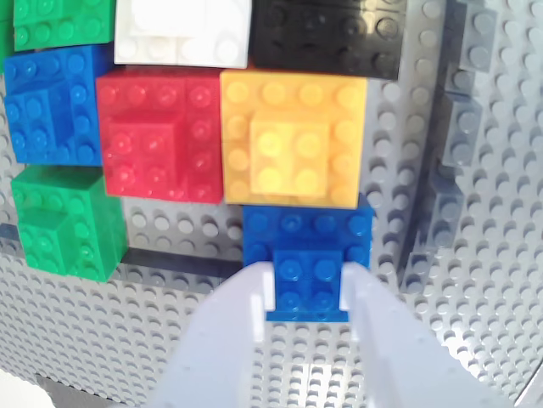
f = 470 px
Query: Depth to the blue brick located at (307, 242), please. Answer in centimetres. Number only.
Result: 11.8
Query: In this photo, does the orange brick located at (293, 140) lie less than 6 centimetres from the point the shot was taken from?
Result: nope
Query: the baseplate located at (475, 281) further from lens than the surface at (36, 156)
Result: yep
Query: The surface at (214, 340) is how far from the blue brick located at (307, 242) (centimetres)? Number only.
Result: 4.3
